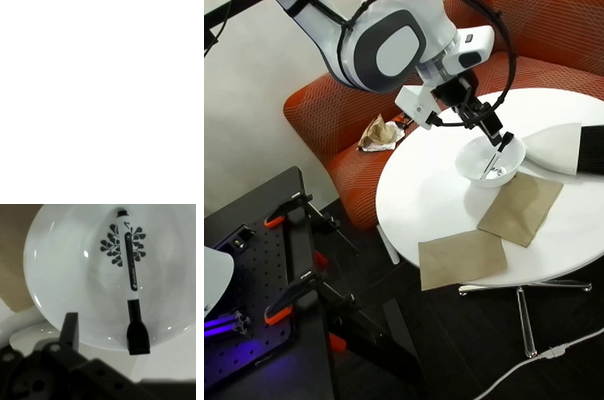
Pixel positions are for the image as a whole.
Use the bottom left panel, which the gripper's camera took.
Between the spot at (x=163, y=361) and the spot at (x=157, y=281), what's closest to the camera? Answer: the spot at (x=157, y=281)
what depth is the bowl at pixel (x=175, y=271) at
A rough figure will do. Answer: 23 cm
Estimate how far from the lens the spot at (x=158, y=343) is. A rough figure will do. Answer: 22 cm
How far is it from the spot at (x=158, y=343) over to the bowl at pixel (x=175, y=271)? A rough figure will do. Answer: 6 cm
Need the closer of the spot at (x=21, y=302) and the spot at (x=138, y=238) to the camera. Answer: the spot at (x=138, y=238)
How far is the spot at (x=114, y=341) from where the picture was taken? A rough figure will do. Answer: 23 cm
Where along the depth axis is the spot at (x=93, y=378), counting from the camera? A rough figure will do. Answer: 9 cm
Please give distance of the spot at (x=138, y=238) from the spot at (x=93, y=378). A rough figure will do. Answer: 17 cm
